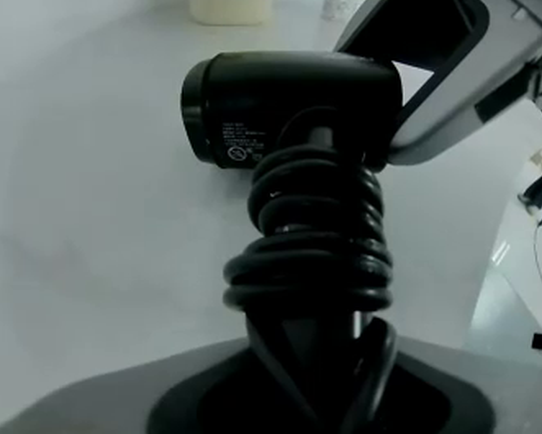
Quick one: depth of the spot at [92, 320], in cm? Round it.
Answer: 11 centimeters.
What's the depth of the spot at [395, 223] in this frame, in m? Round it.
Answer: 0.16 meters.
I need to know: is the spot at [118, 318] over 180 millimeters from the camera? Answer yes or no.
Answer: No.
